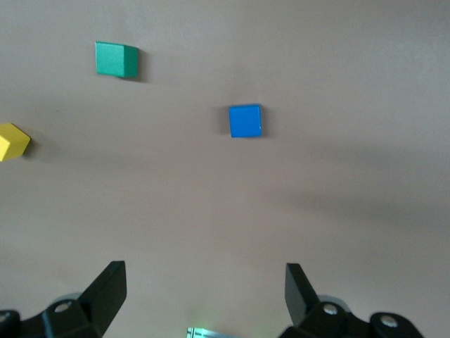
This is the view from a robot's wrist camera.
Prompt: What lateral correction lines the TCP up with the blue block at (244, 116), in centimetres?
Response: 4.2 centimetres to the right

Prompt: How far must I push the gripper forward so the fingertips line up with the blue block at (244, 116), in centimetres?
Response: 29.2 centimetres

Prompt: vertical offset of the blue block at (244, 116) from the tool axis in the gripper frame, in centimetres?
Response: 11.3 centimetres up

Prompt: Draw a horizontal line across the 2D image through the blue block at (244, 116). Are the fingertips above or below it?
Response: below

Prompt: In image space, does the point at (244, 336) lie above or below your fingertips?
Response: below

